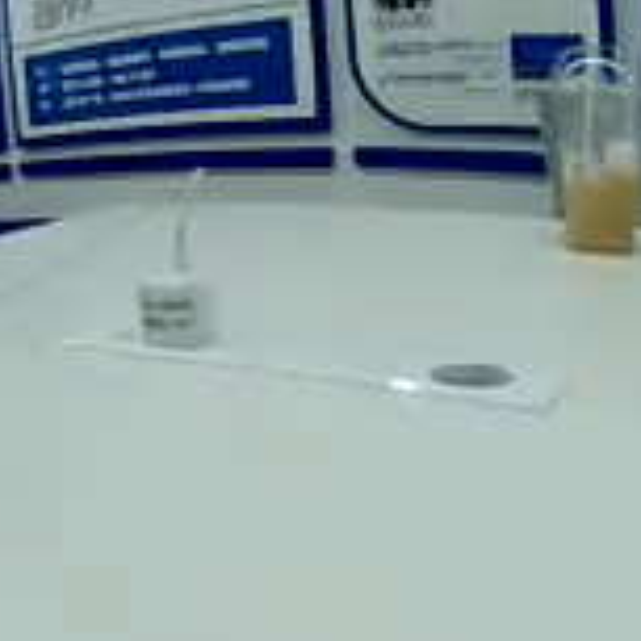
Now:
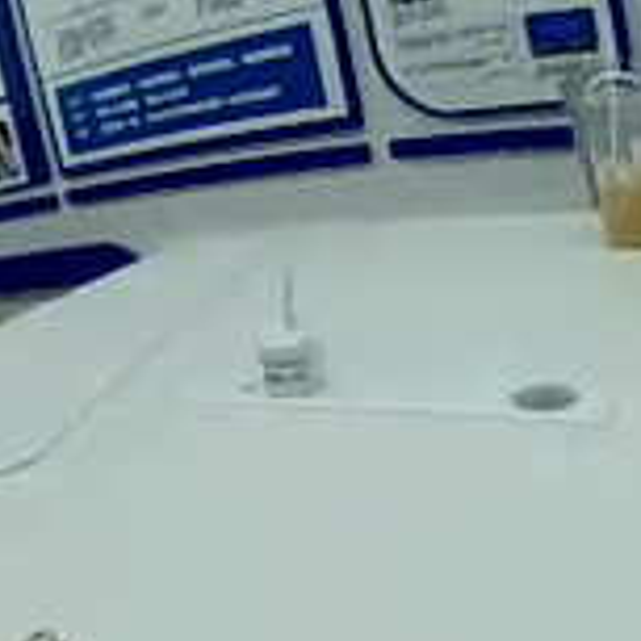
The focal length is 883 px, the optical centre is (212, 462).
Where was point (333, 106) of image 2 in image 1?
[301, 106]
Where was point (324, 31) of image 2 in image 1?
[303, 28]
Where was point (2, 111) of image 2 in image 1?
out of view
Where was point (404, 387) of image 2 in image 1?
[303, 351]
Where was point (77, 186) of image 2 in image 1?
[32, 158]
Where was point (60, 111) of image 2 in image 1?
[26, 80]
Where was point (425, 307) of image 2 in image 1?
[349, 281]
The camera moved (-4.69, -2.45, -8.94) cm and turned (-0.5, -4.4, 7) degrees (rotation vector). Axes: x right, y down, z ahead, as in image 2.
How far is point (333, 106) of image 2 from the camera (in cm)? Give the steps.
In image 1: (301, 106)
Lens distortion: too large to triangulate
Estimated depth ~ 231.0 cm
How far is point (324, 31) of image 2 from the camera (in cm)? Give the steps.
In image 1: (303, 28)
Lens distortion: too large to triangulate
Estimated depth ~ 220.5 cm
